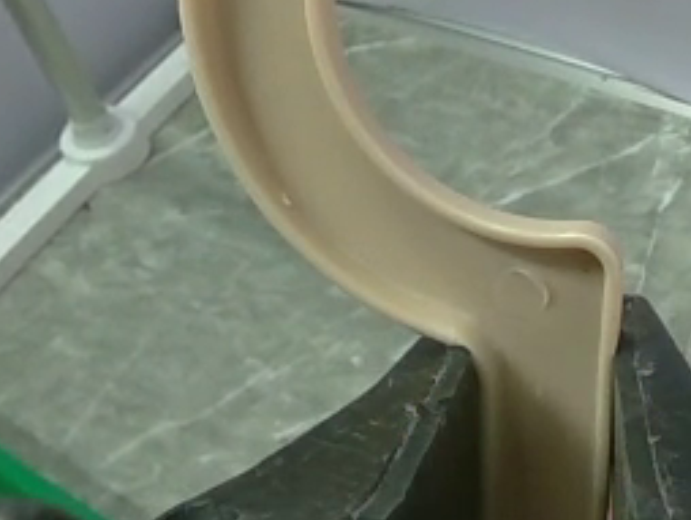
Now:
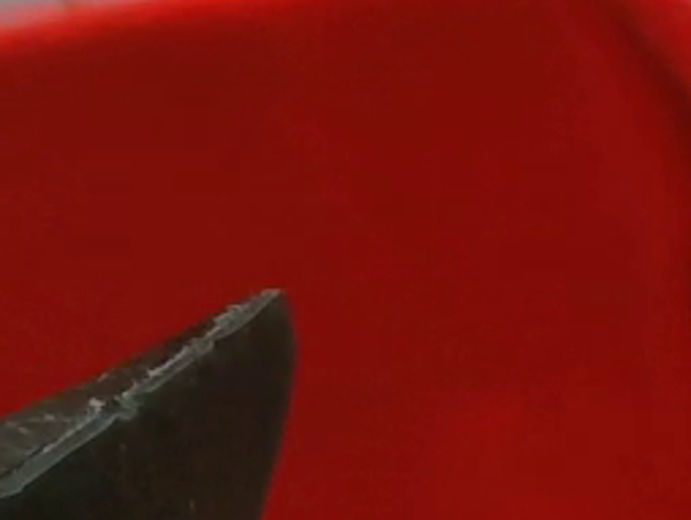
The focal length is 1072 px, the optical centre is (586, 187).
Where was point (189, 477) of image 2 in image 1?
on the gripper
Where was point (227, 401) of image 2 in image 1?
on the gripper
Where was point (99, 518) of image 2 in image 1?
on the gripper
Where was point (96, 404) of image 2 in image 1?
on the gripper
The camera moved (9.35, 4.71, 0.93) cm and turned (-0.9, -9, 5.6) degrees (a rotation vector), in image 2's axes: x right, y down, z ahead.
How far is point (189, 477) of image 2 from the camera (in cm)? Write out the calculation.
Same point in image 1: it moves with the camera, so can't triangulate
Depth by eye ≈ 11.0 cm
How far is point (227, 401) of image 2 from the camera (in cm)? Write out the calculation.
Same point in image 1: it moves with the camera, so can't triangulate
Depth by eye ≈ 12.1 cm
